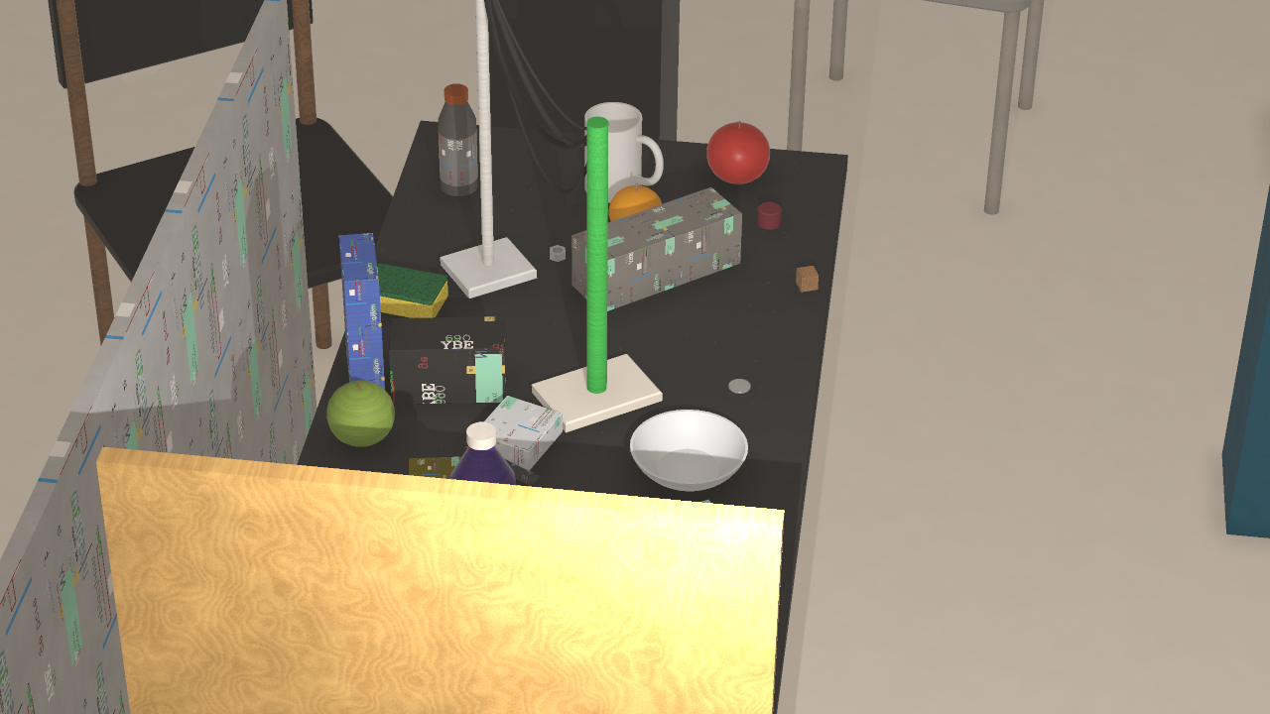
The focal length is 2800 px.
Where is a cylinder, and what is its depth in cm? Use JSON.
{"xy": [769, 215], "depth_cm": 348.5}
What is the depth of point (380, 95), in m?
5.525
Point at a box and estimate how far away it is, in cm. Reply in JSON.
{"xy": [664, 247], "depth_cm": 335.2}
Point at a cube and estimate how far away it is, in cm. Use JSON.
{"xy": [807, 279], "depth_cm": 338.5}
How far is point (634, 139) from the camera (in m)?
3.500
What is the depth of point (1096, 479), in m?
4.604
